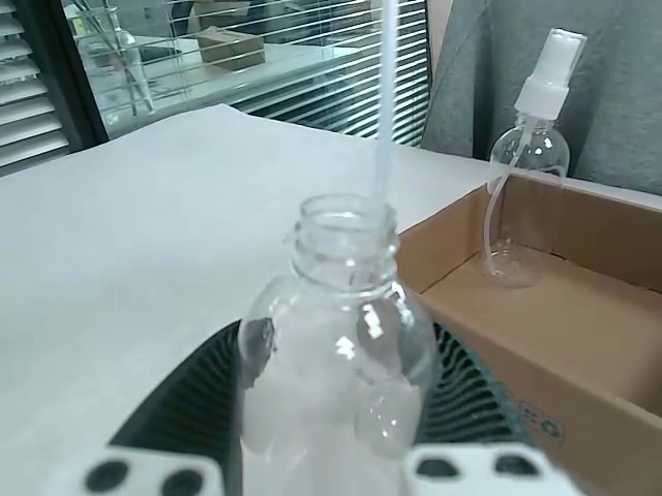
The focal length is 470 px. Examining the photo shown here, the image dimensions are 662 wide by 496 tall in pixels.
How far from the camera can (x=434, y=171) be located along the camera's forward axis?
19.07 inches

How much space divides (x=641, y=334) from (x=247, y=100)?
2.597ft

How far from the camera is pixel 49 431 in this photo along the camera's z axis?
9.96 inches

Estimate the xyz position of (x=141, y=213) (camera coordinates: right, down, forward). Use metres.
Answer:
(-0.191, -0.034, 0.453)

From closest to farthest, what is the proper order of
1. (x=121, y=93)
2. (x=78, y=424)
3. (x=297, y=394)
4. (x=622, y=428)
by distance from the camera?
1. (x=297, y=394)
2. (x=622, y=428)
3. (x=78, y=424)
4. (x=121, y=93)

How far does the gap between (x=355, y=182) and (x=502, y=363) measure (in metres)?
0.30

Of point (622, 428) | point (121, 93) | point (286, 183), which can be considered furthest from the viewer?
point (121, 93)

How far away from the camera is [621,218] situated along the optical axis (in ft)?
0.96

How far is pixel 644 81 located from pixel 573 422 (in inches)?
12.97

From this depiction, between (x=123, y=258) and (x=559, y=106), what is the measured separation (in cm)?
33.9

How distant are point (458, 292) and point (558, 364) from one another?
0.255 ft

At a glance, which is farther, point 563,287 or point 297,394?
point 563,287

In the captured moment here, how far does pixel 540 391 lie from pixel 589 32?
0.36 meters

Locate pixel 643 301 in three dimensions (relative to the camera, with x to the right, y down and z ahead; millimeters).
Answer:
(195, 34, 298)

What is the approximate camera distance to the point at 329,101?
106.4cm

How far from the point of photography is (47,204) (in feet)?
1.58

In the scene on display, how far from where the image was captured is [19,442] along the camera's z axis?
9.76 inches

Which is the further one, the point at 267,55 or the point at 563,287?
the point at 267,55

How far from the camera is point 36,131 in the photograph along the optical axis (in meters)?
0.59

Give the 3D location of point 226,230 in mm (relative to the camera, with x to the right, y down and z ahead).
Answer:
(-101, -16, 418)

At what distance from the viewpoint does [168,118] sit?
0.69 metres

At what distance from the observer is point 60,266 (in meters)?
0.39

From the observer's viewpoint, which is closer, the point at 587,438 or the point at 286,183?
the point at 587,438
